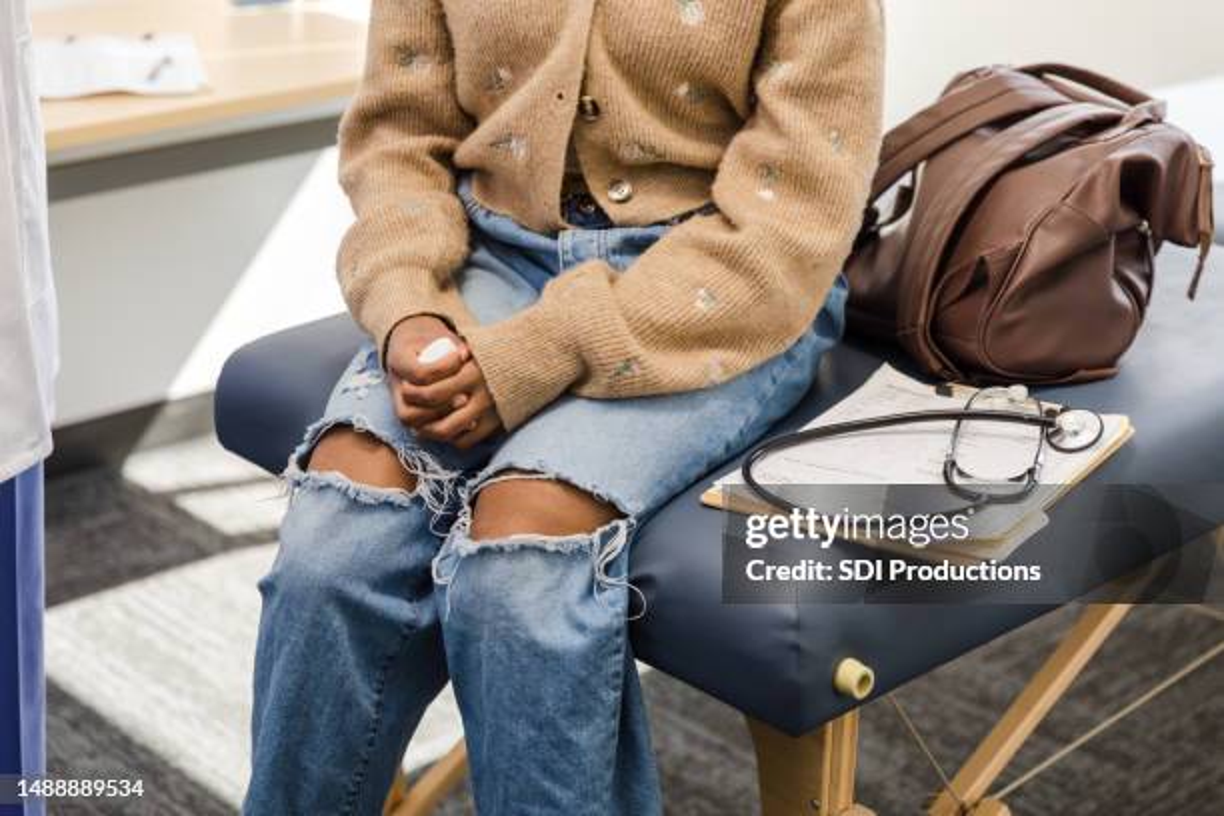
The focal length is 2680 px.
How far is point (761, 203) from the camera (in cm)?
251.5
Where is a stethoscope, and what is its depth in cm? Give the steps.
Position in the image: (957, 479)
Endpoints: (745, 463), (1101, 435)
Size in pixels = √((1101 − 745)² + (463 − 435)²) = 357 px
Actual size ≈ 33.4 cm
Depth = focal length × actual size / size in pixels = 2680 × 33.4 / 357 = 250.7 cm
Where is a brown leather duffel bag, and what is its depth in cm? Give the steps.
Position in the image: (1025, 225)
Endpoints: (853, 329), (1177, 129)
Size in pixels = √((1177 − 853)² + (329 − 129)²) = 381 px
Actual size ≈ 37.5 cm
Depth = focal length × actual size / size in pixels = 2680 × 37.5 / 381 = 263.8 cm
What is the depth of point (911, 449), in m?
2.503
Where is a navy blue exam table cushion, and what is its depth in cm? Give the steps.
Position in the image: (689, 537)
Endpoints: (233, 449), (1217, 481)
Size in pixels = √((1217 − 233)² + (481 − 449)²) = 985 px
Actual size ≈ 89.2 cm
Depth = focal length × actual size / size in pixels = 2680 × 89.2 / 985 = 242.7 cm
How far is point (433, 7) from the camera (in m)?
2.690
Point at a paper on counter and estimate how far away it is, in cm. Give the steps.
Position in the image: (119, 67)
Endpoints: (35, 67), (203, 65)
Size in pixels = √((203 − 35)² + (67 − 65)²) = 168 px
Actual size ≈ 22.1 cm
Depth = focal length × actual size / size in pixels = 2680 × 22.1 / 168 = 352.5 cm
